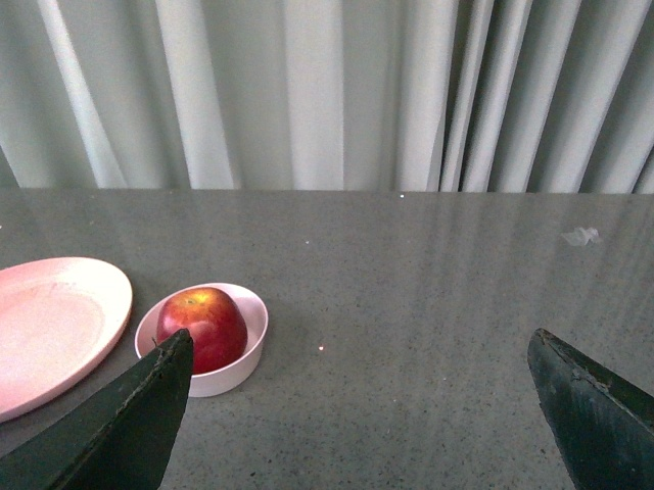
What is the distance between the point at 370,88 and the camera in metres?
0.628

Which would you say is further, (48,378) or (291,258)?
(291,258)

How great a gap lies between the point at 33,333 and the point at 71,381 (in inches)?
4.24

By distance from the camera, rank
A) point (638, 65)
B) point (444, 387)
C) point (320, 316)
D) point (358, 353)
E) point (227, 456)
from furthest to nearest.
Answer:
point (638, 65) > point (320, 316) > point (358, 353) > point (444, 387) > point (227, 456)

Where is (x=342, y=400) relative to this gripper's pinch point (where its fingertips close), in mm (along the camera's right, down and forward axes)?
(6, 110, 257)

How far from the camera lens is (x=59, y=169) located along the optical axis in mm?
761

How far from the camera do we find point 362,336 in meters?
0.423

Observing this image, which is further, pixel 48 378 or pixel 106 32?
pixel 106 32

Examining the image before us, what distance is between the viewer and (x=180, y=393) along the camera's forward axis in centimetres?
9.2

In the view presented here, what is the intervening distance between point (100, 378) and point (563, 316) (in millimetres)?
481

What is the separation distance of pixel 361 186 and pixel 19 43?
58.9 centimetres

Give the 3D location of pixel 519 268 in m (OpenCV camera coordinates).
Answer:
(0.248, 0.025, 0.523)

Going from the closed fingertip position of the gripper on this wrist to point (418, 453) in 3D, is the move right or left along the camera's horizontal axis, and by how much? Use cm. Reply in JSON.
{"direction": "right", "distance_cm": 6.4}

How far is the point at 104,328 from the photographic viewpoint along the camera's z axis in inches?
16.81

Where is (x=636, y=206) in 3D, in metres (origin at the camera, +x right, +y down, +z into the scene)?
(0.520, -0.073, 0.679)

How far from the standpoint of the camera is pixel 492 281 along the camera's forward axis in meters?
0.502

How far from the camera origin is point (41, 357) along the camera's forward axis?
394mm

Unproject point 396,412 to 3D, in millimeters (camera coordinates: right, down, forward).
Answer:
(60, 140, 348)

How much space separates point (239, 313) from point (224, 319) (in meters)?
0.026

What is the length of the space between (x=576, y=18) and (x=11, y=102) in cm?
87.8

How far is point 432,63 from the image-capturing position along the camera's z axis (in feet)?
1.889

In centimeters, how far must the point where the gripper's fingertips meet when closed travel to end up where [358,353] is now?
31.4

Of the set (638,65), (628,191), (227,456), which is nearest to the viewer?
(227,456)

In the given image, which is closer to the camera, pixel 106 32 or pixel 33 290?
pixel 33 290

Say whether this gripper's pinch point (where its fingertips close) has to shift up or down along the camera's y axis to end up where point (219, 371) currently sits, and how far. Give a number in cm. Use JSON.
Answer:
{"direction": "down", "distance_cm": 7.6}

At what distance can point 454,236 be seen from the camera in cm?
59.5

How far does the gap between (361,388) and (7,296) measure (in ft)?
1.372
